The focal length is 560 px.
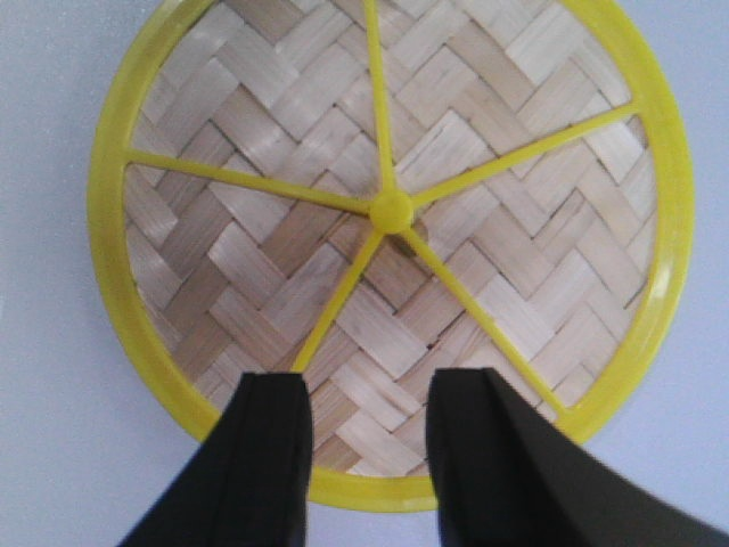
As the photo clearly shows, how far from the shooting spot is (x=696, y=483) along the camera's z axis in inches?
8.94

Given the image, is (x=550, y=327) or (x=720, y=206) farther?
(x=720, y=206)

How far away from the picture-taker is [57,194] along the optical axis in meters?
0.224

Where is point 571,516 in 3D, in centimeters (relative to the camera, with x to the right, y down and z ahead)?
(2.5, 3.1, 6.8)

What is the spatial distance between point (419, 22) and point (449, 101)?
3.0 centimetres

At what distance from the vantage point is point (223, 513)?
0.074m

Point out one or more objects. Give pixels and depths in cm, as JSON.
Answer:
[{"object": "round woven bamboo lid", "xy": [387, 217], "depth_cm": 18.1}]

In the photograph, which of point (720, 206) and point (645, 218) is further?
point (720, 206)

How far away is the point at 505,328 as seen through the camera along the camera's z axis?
0.629 ft

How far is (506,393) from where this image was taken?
0.100m

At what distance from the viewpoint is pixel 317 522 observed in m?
0.228

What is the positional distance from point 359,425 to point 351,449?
0.036 feet

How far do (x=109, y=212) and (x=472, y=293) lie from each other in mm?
132

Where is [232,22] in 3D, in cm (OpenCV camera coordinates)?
(-4.5, -8.3, 19.8)

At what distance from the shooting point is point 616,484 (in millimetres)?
74

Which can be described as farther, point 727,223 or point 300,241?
point 727,223

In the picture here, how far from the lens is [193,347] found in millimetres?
203

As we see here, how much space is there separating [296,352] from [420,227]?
0.061 m
